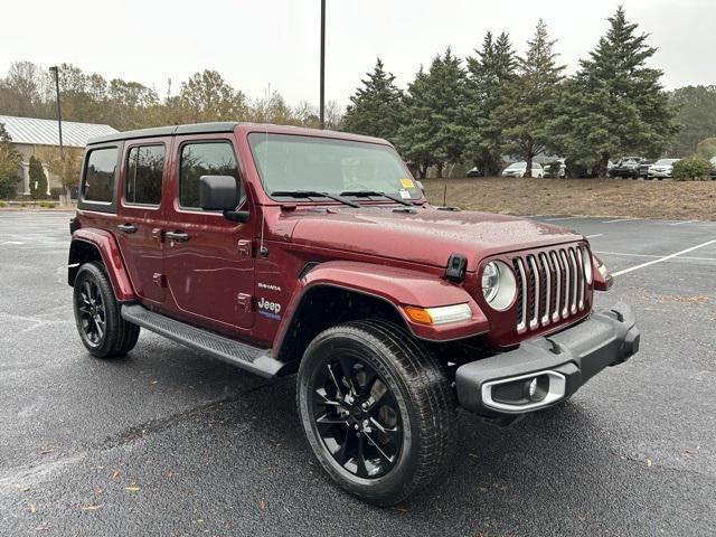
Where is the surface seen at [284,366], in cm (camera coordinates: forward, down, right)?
(292, 54, -40)

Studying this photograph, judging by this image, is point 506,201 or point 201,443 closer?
point 201,443

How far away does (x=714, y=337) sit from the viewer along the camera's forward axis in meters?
5.36

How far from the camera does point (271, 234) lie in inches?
121

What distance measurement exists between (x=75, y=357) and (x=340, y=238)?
3.22 m

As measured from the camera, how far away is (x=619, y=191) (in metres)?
26.8

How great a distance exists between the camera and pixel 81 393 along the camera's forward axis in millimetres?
3885

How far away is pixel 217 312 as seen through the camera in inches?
137

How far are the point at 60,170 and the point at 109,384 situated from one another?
1362 inches

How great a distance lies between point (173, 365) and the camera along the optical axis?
4.53 meters

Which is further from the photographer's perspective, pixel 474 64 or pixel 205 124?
pixel 474 64

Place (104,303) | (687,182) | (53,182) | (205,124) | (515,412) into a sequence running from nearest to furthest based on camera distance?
(515,412)
(205,124)
(104,303)
(687,182)
(53,182)

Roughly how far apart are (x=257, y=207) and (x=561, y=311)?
179 cm

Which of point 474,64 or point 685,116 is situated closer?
point 474,64

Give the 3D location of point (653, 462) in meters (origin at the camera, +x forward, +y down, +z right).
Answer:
(2.98, 1.08, 1.65)

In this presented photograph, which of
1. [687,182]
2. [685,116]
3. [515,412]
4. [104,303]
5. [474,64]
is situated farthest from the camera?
[685,116]

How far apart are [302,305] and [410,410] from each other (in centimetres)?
81

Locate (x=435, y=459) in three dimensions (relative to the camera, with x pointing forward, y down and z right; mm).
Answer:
(2344, 836, 341)

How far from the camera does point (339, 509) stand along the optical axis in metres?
2.54

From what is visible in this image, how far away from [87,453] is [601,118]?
28.3 metres

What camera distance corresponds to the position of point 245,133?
3350 millimetres

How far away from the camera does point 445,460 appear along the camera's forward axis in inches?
93.9

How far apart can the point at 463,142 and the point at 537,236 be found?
31.1 m
